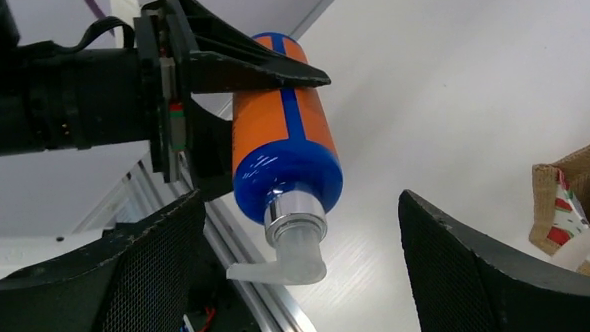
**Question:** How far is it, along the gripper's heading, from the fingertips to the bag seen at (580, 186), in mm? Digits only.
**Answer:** 54

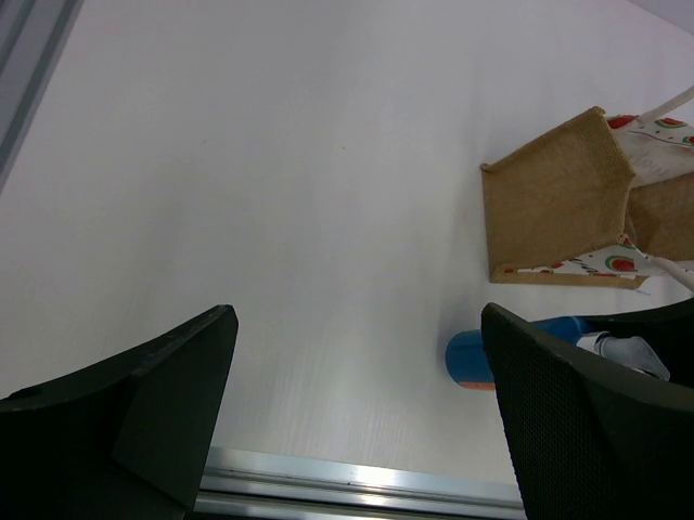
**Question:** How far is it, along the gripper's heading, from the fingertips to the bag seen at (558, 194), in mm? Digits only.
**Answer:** 229

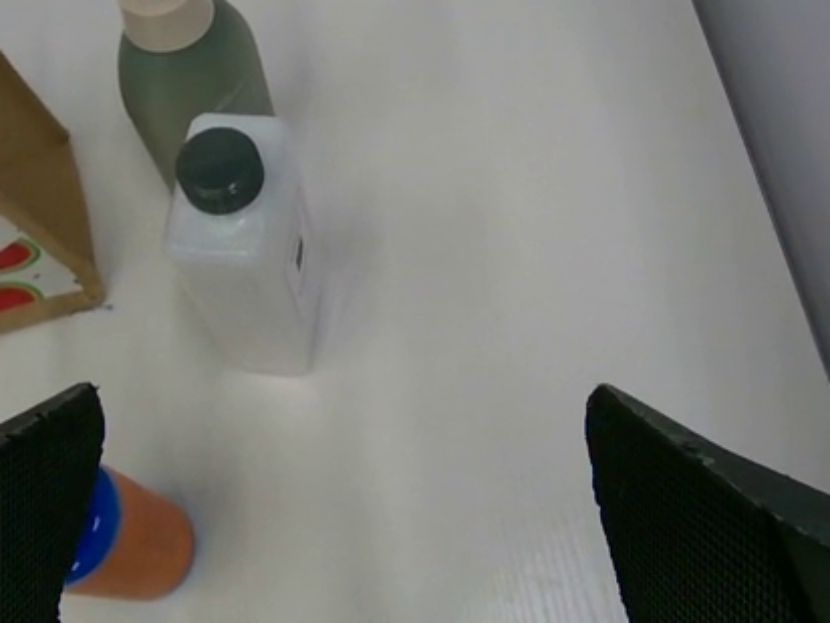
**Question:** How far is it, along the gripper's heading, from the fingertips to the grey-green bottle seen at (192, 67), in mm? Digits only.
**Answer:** 269

